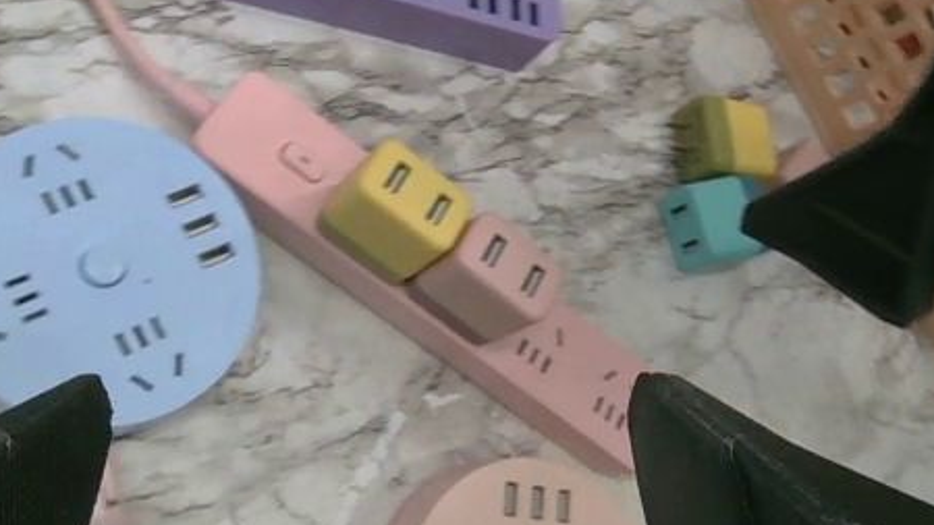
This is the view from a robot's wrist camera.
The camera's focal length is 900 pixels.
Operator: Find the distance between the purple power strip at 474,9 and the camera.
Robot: Somewhere near 396mm.
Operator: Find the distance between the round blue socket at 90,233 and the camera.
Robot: Somewhere near 301mm.
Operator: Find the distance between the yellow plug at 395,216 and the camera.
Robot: Somewhere near 304mm.
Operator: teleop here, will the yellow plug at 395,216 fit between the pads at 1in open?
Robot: no
